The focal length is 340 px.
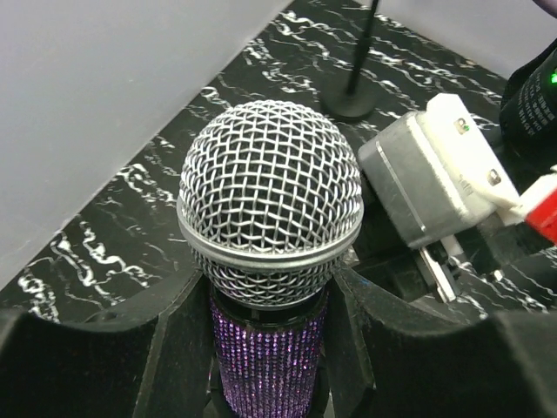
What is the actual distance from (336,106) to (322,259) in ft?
1.93

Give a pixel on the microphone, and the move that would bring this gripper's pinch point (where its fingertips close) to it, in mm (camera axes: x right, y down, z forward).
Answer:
(271, 200), offset (2, -21, -68)

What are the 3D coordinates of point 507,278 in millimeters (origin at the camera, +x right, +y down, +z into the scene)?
(373, 105, 533)

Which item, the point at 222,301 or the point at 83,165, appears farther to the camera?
the point at 83,165

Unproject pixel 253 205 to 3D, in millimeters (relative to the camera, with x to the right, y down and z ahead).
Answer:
(-4, -2, 82)

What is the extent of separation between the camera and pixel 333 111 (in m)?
0.63

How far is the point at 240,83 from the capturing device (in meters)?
0.67

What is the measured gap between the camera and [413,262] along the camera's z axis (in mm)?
158

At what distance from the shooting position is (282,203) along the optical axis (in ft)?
0.27

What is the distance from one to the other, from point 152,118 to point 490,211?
0.60 meters

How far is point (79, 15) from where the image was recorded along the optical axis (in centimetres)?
40.3

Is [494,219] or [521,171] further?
[521,171]

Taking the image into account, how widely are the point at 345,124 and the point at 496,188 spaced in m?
0.55

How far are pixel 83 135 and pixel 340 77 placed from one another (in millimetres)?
468

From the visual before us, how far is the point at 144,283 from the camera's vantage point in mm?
539

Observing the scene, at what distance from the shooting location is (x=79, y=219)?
577 mm

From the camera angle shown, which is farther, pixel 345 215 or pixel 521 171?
pixel 521 171

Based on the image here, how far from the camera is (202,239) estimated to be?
87 millimetres
